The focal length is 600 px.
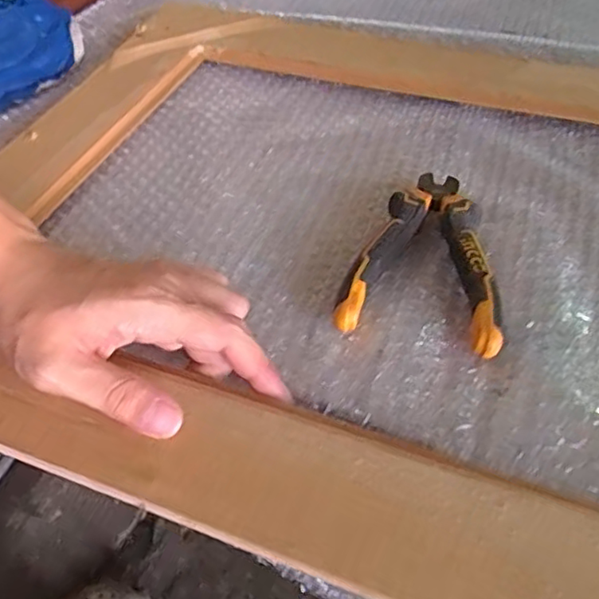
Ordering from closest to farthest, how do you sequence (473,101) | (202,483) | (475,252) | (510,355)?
1. (202,483)
2. (510,355)
3. (475,252)
4. (473,101)

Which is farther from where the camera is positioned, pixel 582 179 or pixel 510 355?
pixel 582 179

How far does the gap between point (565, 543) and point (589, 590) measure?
0.058 ft

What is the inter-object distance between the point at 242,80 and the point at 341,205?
0.17m

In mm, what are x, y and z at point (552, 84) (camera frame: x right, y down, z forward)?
(195, -165, 465)

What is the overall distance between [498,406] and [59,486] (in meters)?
0.95

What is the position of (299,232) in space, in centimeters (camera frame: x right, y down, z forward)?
(0.0, -4.2, 38.4)

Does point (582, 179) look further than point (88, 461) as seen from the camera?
Yes

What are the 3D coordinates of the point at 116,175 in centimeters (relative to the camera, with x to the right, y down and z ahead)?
(-12.8, -8.7, 42.4)

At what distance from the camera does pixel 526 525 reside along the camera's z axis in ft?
0.80

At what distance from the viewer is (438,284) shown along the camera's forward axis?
353 millimetres

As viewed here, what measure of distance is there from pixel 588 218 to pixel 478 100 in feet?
0.46

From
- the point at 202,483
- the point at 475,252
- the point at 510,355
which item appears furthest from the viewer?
the point at 475,252

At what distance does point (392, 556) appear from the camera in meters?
0.24

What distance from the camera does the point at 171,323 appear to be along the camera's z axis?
27.8cm

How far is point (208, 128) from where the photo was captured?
46.1 cm

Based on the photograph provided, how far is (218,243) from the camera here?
0.37 metres

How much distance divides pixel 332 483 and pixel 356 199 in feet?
0.70

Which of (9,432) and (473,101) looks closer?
(9,432)

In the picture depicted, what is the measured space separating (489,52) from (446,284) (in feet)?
0.88

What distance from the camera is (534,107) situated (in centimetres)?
46.2

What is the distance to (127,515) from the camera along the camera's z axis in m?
1.03

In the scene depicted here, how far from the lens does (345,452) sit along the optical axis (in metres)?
0.27
